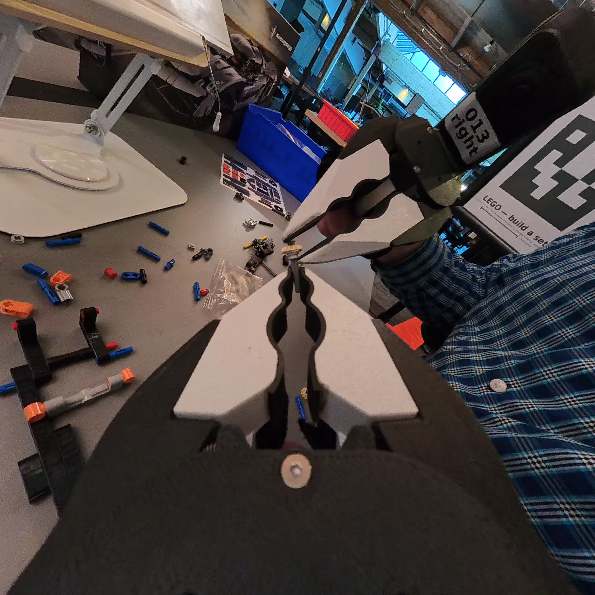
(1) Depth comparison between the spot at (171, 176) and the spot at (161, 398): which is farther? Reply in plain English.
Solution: Out of the spot at (171, 176) and the spot at (161, 398), the one further from the camera is the spot at (171, 176).
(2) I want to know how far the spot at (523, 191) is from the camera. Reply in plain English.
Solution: The depth at the spot at (523, 191) is 520 mm.
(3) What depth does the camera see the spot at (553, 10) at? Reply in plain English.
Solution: Along the camera's viewing axis, the spot at (553, 10) is 2640 mm out.
